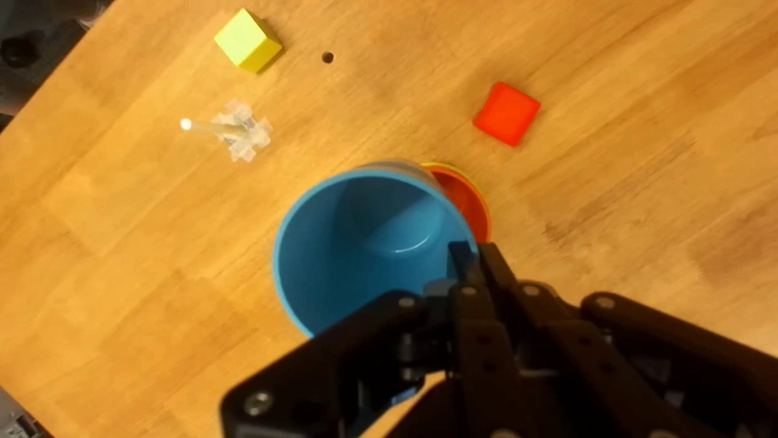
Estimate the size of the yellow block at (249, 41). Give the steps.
Physical size ≈ 3.9 cm
Endpoints: (230, 61), (266, 25)
Apparent size = √((266 - 230)² + (61 - 25)²) = 51 px
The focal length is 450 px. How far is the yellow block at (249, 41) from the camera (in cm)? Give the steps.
Distance from the camera = focal length × physical size / apparent size = 450 × 3.9 / 51 = 34.4 cm
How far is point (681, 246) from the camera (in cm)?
36.9
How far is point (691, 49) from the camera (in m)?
0.331
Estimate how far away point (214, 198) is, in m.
0.411
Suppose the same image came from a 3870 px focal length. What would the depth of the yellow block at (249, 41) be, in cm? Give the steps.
Distance from the camera = focal length × physical size / apparent size = 3870 × 3.9 / 51 = 295.9 cm
